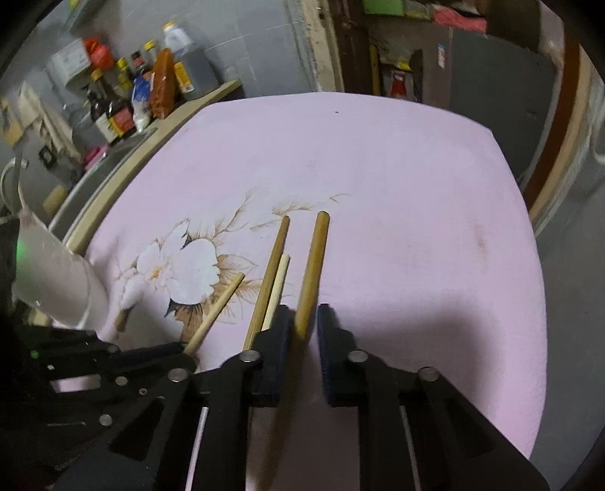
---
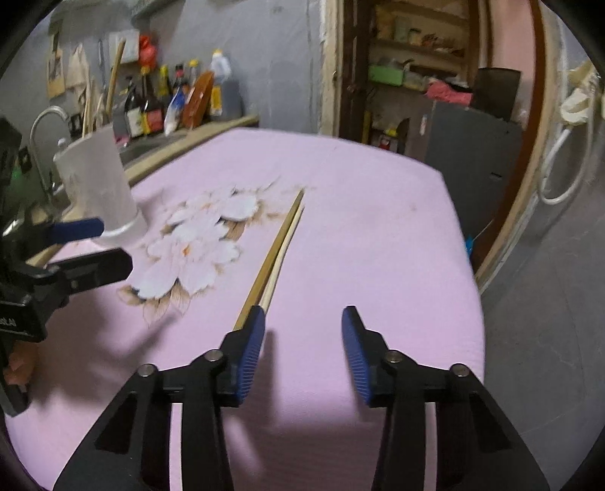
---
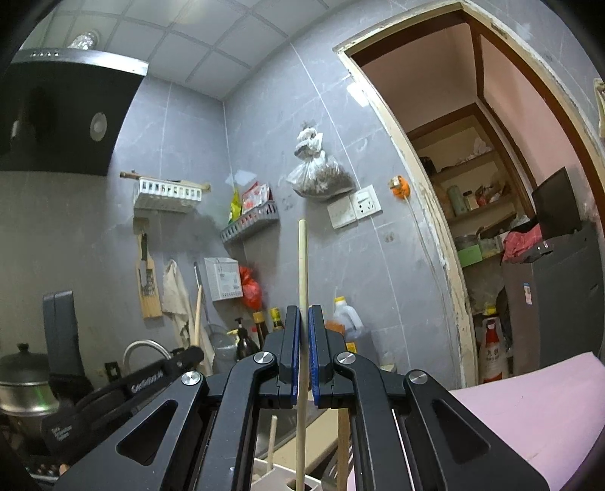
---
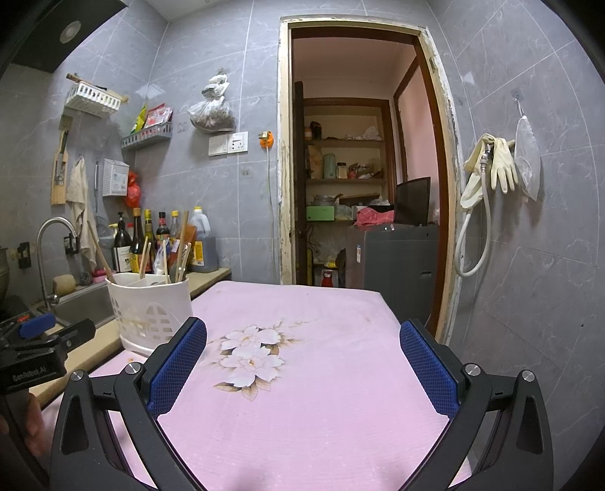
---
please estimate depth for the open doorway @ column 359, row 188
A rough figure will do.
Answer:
roughly 207 centimeters
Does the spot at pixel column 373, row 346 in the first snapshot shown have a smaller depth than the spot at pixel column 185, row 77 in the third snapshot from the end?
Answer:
yes
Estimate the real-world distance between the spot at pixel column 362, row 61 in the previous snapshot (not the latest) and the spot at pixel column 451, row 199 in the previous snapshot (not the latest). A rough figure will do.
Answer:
roughly 130 centimeters
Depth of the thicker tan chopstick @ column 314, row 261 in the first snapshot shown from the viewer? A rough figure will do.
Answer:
roughly 14 centimeters
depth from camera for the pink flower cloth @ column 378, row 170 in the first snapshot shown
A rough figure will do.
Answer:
roughly 17 centimeters
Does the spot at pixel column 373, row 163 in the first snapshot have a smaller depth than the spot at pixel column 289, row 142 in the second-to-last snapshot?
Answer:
yes
